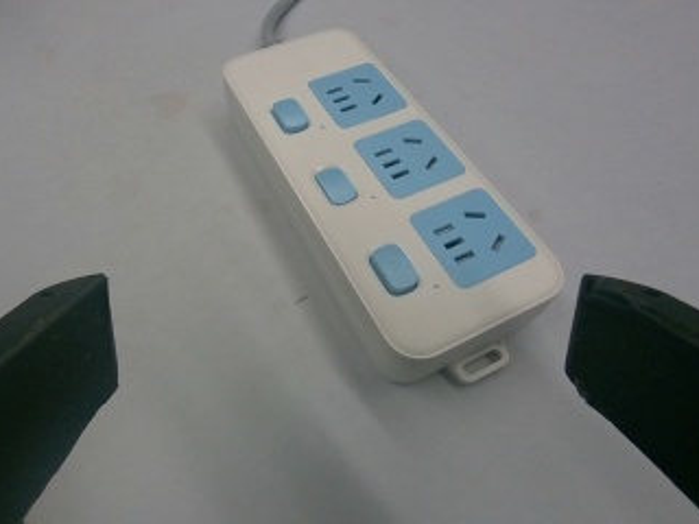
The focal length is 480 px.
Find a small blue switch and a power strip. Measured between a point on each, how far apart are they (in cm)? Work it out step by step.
Small blue switch: at (389, 265), depth ≈ 16.1 cm
Power strip: at (442, 274), depth ≈ 16.1 cm
Gap in the image plane ≈ 1.8 cm
Depth gap = 16.1 − 16.1 = 0.0 cm
Total distance = √(gap in the image plane² + depth gap²) = √(1.8² + 0.0²) = 1.8 cm
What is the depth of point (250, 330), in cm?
18.2
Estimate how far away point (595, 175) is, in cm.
21.9
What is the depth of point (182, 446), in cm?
16.1
